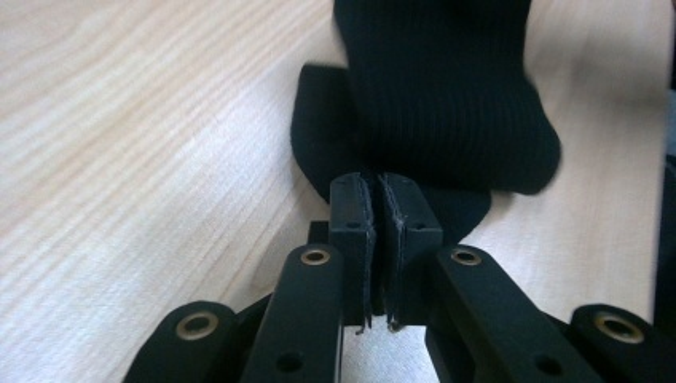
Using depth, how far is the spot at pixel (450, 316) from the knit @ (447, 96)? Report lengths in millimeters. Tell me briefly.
A string stretched from the spot at pixel (450, 316) to the knit @ (447, 96) would measure 71 millimeters.
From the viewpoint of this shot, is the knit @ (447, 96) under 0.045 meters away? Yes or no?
no
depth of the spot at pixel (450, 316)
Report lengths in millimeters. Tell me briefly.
From the viewpoint of this photo, the spot at pixel (450, 316) is 67 millimeters away.
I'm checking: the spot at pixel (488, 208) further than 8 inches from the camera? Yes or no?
no
